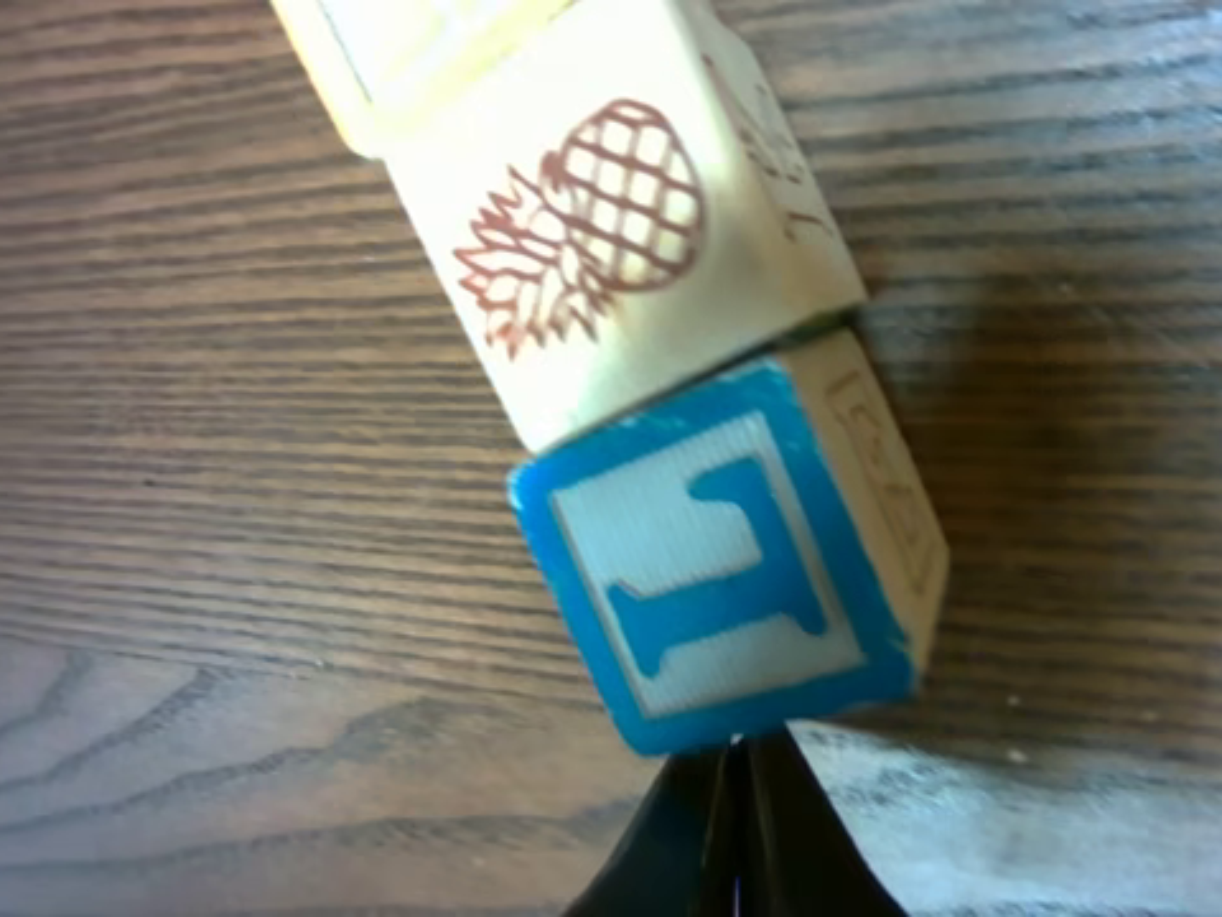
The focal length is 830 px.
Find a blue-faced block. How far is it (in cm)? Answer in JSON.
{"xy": [731, 526], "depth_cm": 7.0}
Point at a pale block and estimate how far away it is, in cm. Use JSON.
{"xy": [614, 199], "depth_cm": 6.7}
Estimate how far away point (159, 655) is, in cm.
14.4
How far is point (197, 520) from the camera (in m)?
0.134
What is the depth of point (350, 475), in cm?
12.1
